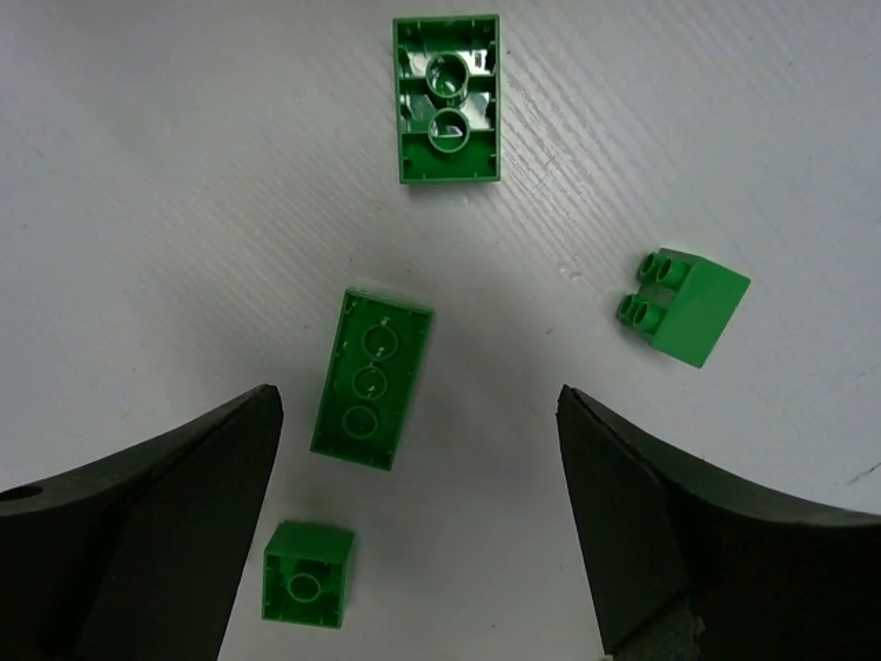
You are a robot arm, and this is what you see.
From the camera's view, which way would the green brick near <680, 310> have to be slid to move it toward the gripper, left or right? left
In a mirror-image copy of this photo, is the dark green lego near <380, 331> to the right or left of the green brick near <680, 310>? right
